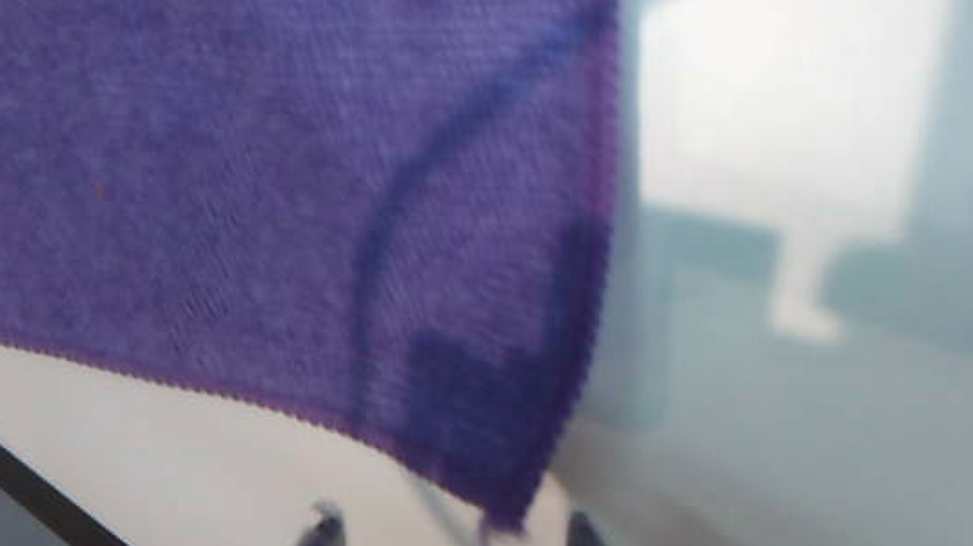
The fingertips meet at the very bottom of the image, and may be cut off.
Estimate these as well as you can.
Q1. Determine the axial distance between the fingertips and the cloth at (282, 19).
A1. 5.5 centimeters

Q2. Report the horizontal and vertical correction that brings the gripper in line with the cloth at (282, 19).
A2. Left by 3.0 centimeters, up by 4.1 centimeters

